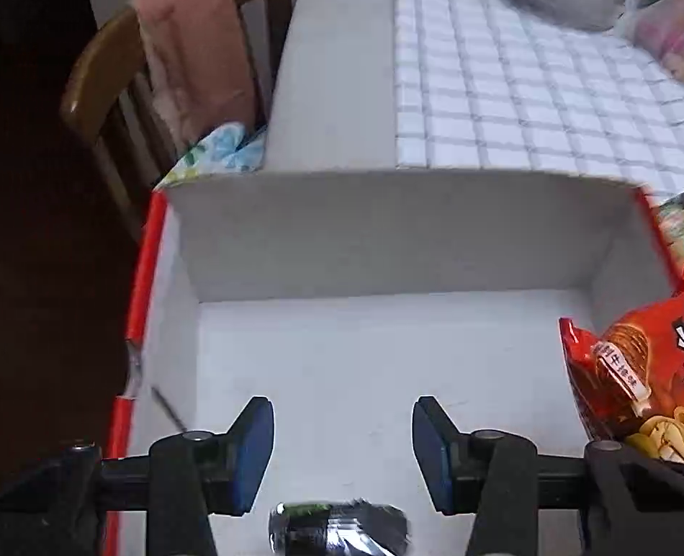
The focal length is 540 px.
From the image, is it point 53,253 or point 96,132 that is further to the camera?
point 53,253

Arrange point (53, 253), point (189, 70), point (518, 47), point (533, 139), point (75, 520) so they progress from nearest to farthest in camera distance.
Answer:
1. point (75, 520)
2. point (533, 139)
3. point (518, 47)
4. point (189, 70)
5. point (53, 253)

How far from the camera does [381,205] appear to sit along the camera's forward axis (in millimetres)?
298

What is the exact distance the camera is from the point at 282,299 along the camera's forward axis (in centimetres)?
36.0

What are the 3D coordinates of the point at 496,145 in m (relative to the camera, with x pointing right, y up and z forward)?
(0.139, 0.119, 0.461)

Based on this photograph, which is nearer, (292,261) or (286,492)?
(286,492)

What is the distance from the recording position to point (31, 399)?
3.522 feet

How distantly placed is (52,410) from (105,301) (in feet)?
0.994

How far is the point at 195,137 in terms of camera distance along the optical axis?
744 millimetres

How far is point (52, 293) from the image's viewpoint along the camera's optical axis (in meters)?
1.246

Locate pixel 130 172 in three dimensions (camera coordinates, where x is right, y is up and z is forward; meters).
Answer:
(-0.270, 0.135, 0.643)

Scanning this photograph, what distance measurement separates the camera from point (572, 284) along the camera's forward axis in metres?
0.363

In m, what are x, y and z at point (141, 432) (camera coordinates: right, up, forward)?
(-0.087, -0.067, 0.217)

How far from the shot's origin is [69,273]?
128.1 cm

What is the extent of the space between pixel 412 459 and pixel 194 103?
1.962ft

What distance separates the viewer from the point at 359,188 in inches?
11.37

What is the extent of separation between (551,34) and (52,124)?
1685mm

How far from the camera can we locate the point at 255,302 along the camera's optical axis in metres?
0.359

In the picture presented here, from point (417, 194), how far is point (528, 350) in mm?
132

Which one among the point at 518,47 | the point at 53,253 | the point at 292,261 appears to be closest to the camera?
the point at 292,261

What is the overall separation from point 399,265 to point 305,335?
2.97 inches

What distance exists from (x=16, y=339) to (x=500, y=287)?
4.025 ft

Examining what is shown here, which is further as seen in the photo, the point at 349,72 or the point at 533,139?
the point at 349,72
